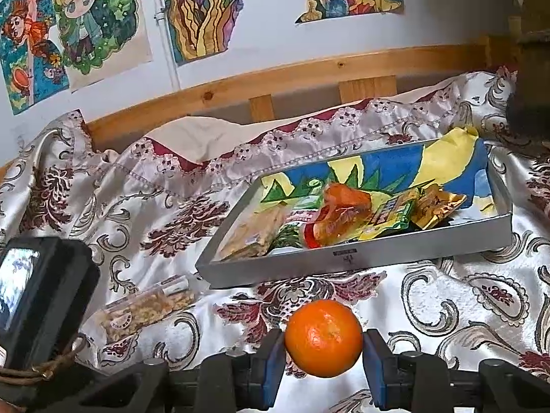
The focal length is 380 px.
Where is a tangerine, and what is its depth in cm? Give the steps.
Position in the image: (324, 338)
Endpoints: (324, 299), (324, 378)
Size in pixels = 378 - 299 = 79 px
Actual size ≈ 3.0 cm
Depth = focal length * actual size / size in pixels = 380 * 3.0 / 79 = 14.4 cm
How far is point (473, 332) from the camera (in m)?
0.291
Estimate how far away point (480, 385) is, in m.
0.087
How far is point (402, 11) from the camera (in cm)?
69.5
